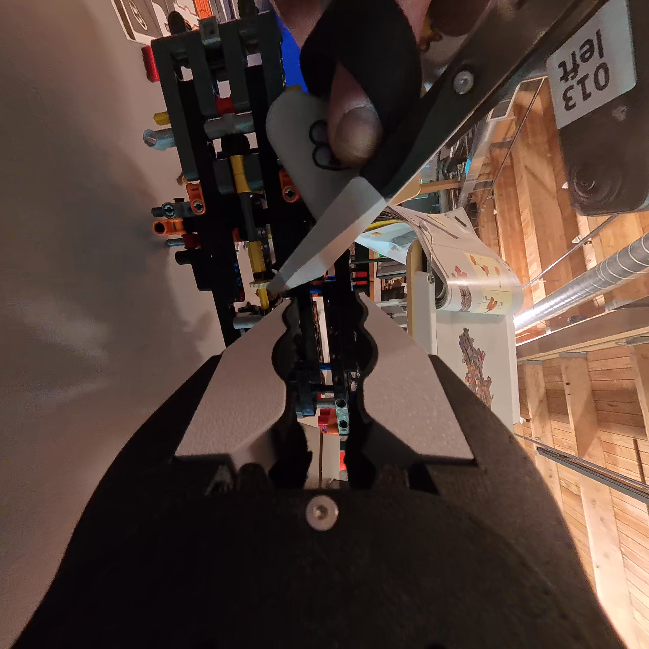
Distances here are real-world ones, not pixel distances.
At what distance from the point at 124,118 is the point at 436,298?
0.341 metres

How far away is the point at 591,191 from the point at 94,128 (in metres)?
0.233

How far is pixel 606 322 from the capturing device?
224.0 centimetres

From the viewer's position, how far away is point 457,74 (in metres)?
0.082

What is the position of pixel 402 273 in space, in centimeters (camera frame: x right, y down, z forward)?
(45.6, -29.7, 160.2)

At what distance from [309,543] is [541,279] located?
17.812 feet

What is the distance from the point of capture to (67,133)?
0.116 metres

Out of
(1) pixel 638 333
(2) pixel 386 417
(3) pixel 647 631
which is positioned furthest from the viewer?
(3) pixel 647 631

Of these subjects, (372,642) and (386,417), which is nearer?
(372,642)

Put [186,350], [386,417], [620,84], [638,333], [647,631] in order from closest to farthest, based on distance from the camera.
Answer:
[386,417], [620,84], [186,350], [638,333], [647,631]

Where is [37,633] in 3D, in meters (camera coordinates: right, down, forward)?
(-0.042, 0.045, 0.040)

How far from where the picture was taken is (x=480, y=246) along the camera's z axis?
0.457 metres

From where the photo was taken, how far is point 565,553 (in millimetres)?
48

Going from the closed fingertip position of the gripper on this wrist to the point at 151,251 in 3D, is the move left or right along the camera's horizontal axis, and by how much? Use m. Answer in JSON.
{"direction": "left", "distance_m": 0.099}

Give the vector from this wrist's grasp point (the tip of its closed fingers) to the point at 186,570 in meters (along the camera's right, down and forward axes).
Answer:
(-0.022, 0.053, -0.110)

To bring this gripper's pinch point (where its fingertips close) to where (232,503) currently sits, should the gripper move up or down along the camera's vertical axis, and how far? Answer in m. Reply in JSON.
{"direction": "down", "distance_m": 0.048}

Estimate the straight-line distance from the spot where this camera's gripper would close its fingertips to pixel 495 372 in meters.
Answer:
0.394

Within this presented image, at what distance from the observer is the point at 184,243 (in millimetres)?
147

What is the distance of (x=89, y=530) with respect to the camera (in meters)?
0.050

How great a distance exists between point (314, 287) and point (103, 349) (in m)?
0.105

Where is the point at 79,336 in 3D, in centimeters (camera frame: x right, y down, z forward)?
(-10.6, 0.5, 11.8)

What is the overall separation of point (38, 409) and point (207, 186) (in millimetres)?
117

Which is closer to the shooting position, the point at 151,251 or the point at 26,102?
the point at 26,102

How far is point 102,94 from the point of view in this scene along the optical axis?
0.130 m

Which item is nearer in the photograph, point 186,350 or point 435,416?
point 435,416

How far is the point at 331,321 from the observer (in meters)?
0.153

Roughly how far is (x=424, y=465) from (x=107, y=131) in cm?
19.3
